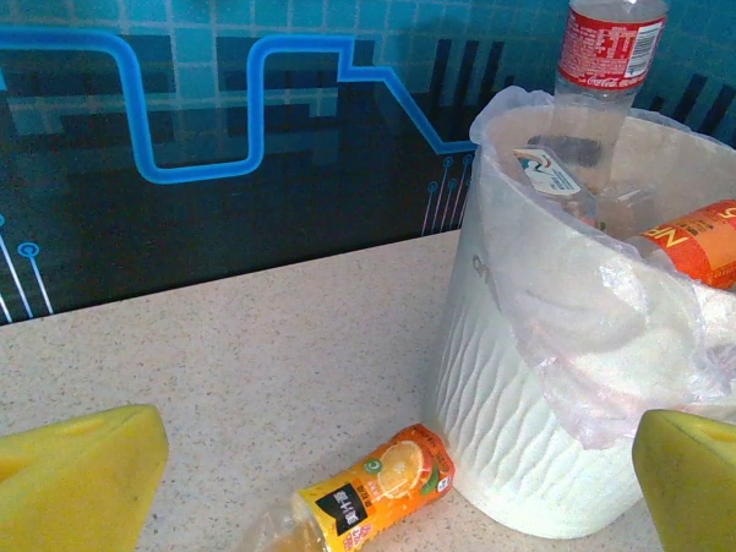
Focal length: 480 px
Viewing this photo on a small screen that starts at the top and scrolls down, which of the bottle near (723, 245) or the thin plastic liner near (625, 338) comes into view first?
the bottle
Using screen coordinates where y increases downward, is the dy needed to move a cursor from the thin plastic liner near (625, 338) to the bottle near (723, 245) positive or negative?
negative
Suppose the image is cut in two down the middle and only the left piece is saved. Is the bottle near (723, 245) in the saved piece?
no
